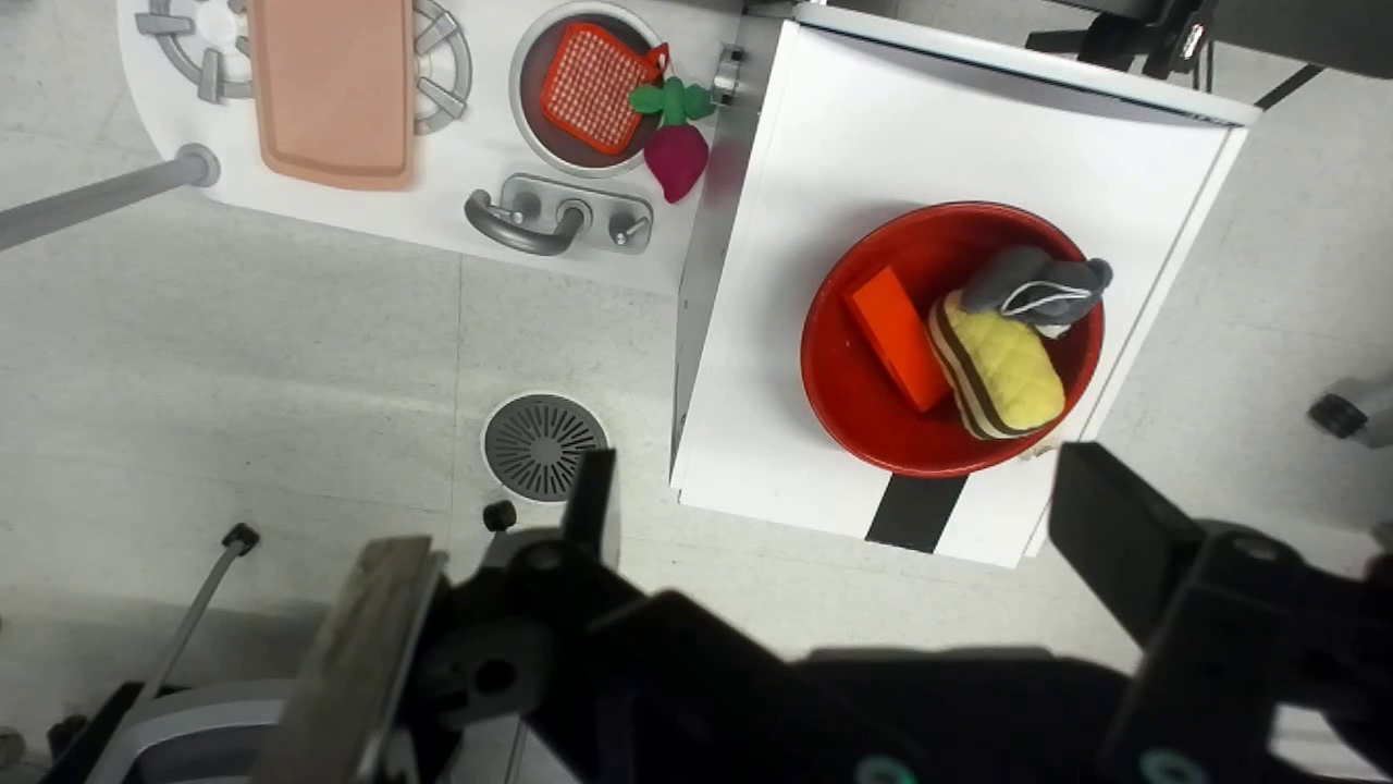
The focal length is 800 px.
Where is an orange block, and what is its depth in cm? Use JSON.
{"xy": [898, 338], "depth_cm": 46.3}
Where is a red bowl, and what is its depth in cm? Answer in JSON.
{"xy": [854, 396], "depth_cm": 48.8}
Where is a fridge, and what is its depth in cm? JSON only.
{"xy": [751, 407], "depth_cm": 50.8}
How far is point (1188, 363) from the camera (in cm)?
144.9
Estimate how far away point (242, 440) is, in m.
1.499
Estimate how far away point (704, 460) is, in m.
0.525
